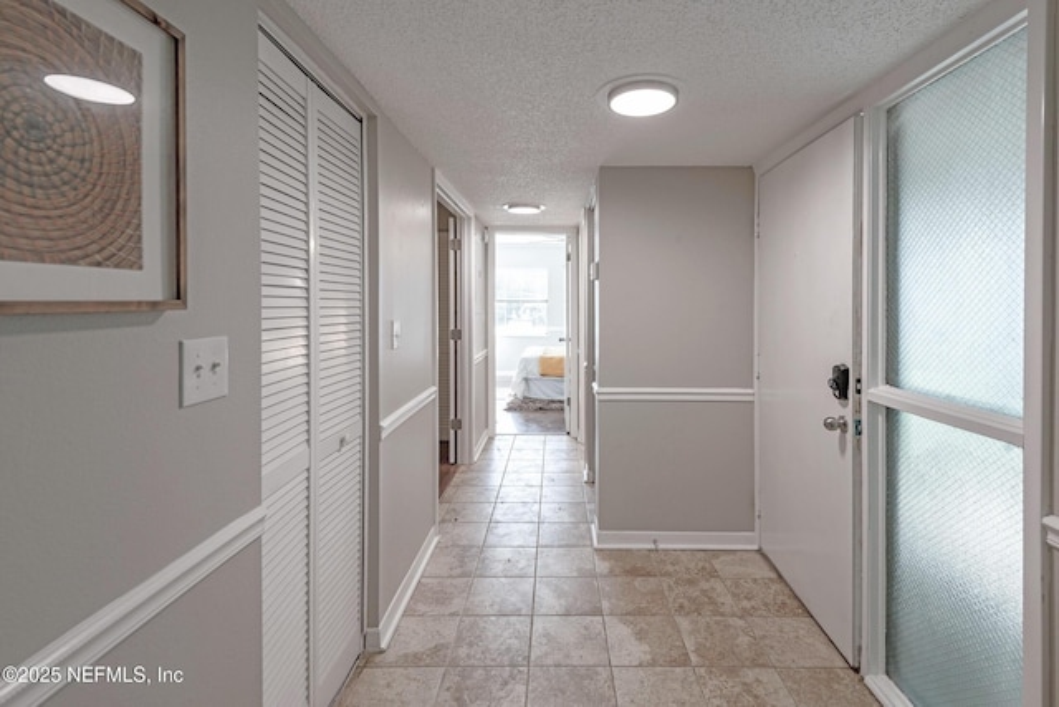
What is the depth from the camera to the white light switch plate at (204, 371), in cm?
104.6
